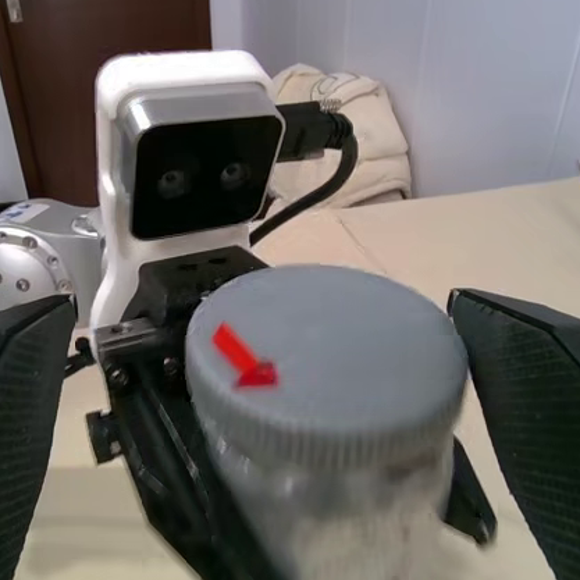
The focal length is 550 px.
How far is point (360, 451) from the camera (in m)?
0.077
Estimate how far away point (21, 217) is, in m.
0.224
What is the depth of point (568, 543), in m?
0.070
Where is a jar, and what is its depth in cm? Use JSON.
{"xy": [328, 372], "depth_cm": 8.4}
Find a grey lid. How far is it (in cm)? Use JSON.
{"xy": [367, 358], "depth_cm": 8.7}
